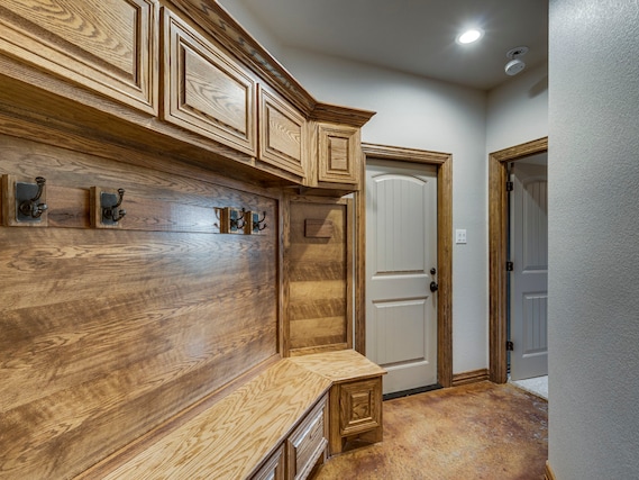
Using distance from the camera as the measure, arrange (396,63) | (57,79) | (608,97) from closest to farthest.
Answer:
(57,79) → (608,97) → (396,63)

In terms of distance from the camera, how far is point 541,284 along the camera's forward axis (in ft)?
9.60

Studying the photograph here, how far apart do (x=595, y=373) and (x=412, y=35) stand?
2103 millimetres

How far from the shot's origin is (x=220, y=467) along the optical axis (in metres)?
1.11

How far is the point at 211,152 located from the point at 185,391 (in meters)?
0.99

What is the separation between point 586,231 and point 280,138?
1372 millimetres

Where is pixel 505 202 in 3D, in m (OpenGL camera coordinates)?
(1.61, 0.32, -2.76)

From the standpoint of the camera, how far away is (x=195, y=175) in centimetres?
140

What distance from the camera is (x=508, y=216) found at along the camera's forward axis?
280cm

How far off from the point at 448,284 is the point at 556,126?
1.48 metres

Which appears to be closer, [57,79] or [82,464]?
[57,79]

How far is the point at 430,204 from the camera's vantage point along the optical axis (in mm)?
2707

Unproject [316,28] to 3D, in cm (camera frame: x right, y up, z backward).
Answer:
(-2, 135, -205)

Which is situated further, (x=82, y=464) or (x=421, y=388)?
(x=421, y=388)

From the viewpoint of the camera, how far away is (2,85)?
722 millimetres

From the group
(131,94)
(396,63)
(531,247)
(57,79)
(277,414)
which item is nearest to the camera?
(57,79)

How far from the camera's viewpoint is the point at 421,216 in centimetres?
268

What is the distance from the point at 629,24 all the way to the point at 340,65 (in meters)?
1.70

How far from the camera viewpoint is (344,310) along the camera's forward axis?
2.31m

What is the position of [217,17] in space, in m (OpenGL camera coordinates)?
(-0.35, 0.77, -1.12)

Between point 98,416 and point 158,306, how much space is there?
1.26ft

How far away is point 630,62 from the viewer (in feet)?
3.29

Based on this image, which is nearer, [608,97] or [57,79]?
[57,79]
